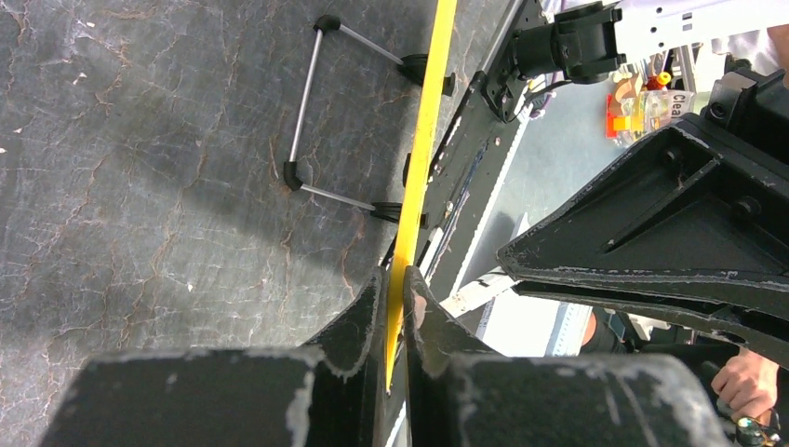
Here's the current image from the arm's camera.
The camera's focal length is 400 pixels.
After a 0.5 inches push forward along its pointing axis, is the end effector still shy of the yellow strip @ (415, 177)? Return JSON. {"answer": true}
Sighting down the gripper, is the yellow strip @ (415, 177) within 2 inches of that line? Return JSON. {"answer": true}
